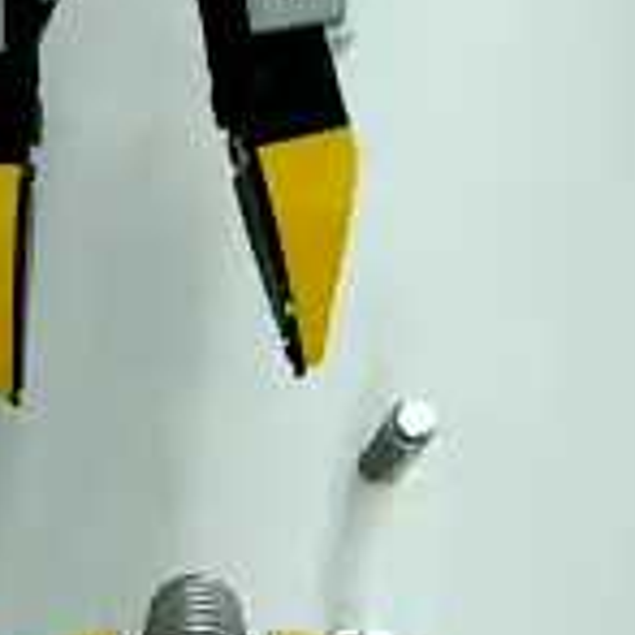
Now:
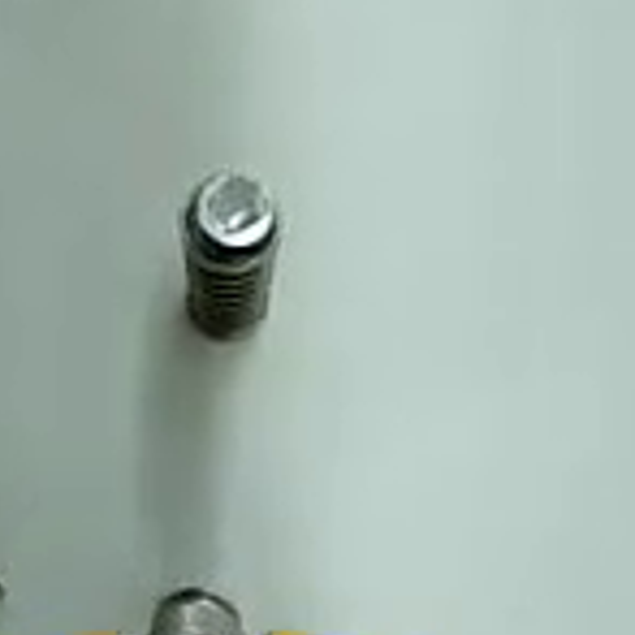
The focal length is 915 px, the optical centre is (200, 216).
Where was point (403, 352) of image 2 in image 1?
[483, 486]
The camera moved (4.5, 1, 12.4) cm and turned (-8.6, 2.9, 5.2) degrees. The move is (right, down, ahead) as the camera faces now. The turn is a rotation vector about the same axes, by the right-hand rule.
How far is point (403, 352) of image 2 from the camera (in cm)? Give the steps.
In image 1: (483, 486)
Lens distortion: too large to triangulate
Depth by eye ≈ 18.9 cm
